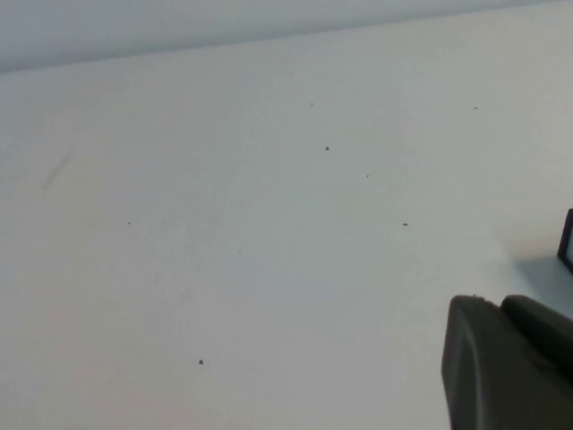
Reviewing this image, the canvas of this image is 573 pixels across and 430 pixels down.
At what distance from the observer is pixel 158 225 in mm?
476

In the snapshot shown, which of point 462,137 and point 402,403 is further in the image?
point 462,137

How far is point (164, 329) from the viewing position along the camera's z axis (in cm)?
37.3

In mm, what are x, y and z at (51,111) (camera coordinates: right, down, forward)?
(-311, -149, 732)

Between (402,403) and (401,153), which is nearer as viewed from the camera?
(402,403)

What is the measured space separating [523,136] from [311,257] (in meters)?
0.24

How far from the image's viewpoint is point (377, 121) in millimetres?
560

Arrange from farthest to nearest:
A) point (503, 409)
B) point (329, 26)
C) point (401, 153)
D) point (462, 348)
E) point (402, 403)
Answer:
point (329, 26)
point (401, 153)
point (402, 403)
point (462, 348)
point (503, 409)

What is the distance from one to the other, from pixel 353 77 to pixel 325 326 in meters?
0.40

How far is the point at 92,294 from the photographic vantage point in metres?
0.42

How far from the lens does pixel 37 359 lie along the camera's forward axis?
1.214 feet

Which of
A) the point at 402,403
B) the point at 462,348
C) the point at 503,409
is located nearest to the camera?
the point at 503,409

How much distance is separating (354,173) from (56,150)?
1.184 ft

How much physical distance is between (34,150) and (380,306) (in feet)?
1.56

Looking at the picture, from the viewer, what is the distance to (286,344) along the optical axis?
1.131ft

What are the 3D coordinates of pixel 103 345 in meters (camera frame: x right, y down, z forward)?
(-0.122, 0.084, 0.371)

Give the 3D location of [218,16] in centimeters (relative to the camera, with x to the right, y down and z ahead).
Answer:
(-9.7, -31.0, 82.0)

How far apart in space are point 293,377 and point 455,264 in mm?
140

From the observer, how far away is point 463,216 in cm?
41.6

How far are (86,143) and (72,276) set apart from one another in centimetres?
24.6

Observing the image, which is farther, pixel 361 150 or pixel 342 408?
pixel 361 150

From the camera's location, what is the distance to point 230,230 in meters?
0.45

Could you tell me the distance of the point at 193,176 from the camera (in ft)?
1.75
